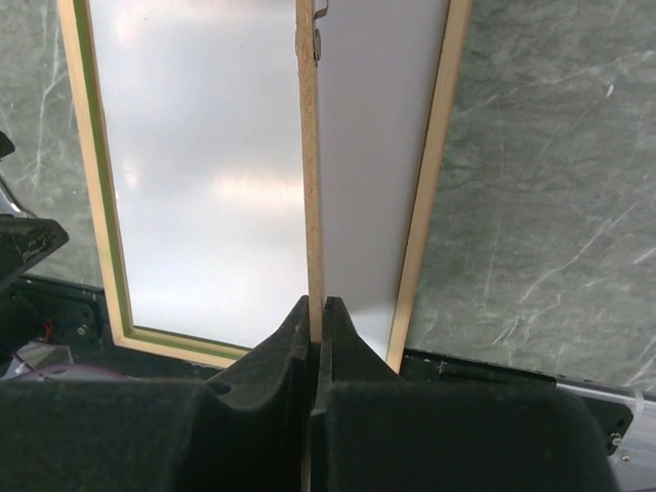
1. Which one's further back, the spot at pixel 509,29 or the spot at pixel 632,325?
The spot at pixel 632,325
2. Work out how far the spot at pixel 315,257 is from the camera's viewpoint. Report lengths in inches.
~4.6 inches
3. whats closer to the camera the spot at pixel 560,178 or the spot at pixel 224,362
The spot at pixel 560,178
